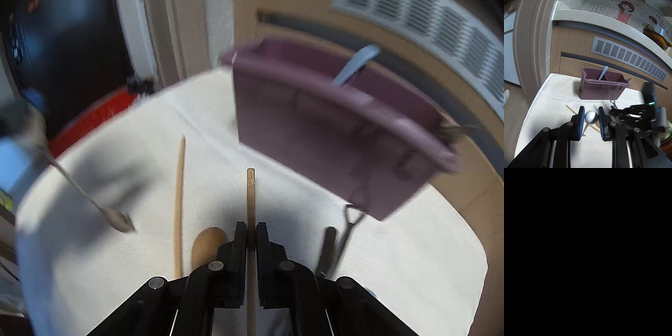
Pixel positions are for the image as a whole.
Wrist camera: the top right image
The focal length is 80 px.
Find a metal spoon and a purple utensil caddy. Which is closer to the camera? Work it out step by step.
Metal spoon: pixel (591, 117), depth ≈ 10.3 cm
Purple utensil caddy: pixel (601, 89), depth ≈ 28.6 cm
Depths: 10.3 < 28.6
Answer: metal spoon
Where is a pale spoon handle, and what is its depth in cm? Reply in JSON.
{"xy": [603, 72], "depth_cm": 31.8}
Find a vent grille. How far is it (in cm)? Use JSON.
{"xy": [629, 56], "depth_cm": 34.4}
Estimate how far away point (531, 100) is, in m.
0.381
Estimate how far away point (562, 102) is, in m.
0.274
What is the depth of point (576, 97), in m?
0.311
